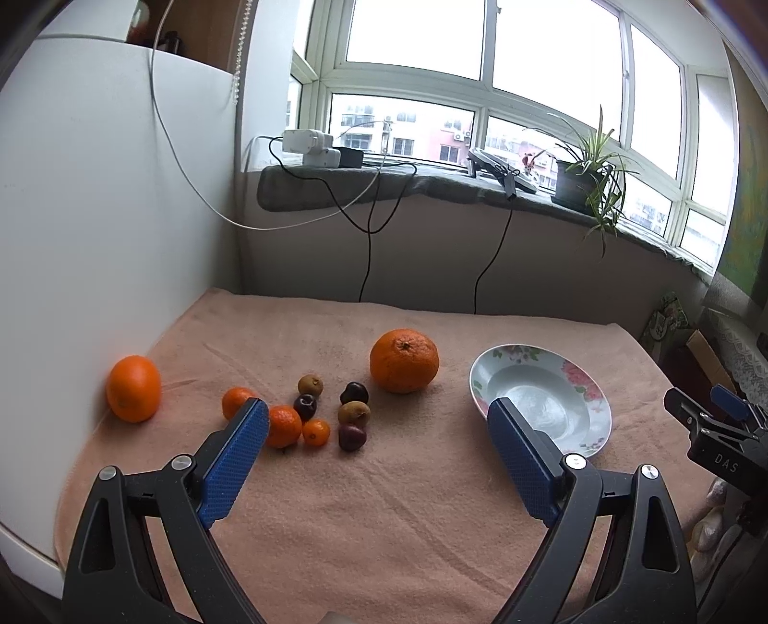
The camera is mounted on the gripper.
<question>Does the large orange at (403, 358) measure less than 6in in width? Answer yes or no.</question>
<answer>yes</answer>
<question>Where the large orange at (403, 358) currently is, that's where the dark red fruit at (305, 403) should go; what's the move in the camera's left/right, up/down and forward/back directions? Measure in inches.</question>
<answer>right: 3.7in, up: 1.6in, forward: 0.7in</answer>
